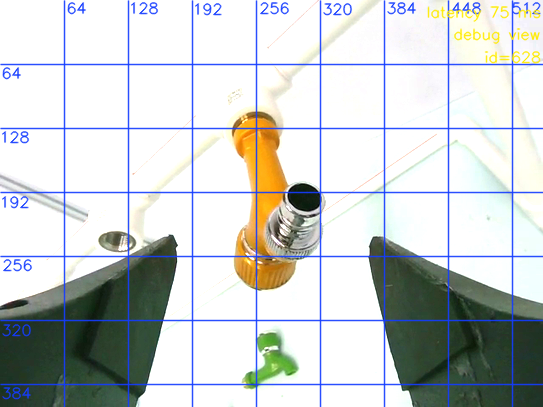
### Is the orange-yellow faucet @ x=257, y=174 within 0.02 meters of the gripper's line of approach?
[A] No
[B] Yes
B

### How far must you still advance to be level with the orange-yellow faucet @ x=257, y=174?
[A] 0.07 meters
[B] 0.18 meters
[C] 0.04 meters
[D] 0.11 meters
C

